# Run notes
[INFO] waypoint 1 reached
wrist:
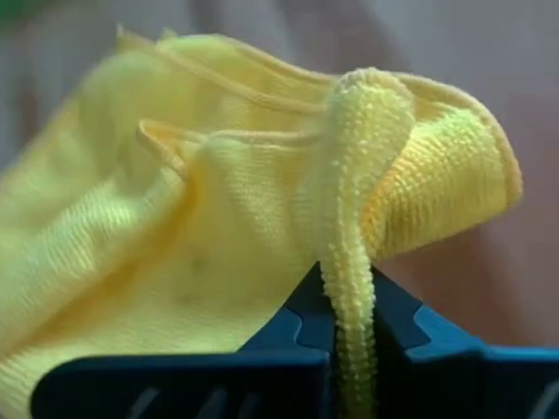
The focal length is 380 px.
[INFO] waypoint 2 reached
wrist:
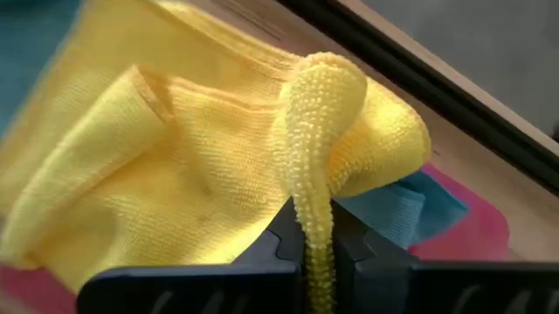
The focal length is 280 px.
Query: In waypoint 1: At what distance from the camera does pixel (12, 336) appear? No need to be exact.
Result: 15 cm.
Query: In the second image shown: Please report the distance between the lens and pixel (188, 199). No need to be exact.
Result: 15 cm.
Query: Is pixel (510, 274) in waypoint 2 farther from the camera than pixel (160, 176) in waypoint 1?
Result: No.
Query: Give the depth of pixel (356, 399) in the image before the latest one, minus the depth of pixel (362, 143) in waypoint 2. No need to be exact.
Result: -4 cm.
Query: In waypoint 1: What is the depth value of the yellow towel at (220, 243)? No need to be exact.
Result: 15 cm.
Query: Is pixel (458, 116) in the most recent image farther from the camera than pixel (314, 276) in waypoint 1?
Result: Yes.
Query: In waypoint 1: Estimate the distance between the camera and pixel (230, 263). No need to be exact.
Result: 15 cm.
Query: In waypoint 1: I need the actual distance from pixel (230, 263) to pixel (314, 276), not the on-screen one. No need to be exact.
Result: 6 cm.
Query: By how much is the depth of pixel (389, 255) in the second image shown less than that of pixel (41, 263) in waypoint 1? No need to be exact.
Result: 9 cm.
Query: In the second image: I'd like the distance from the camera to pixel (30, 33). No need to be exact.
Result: 22 cm.
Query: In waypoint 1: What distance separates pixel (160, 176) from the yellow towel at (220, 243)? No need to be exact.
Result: 4 cm.
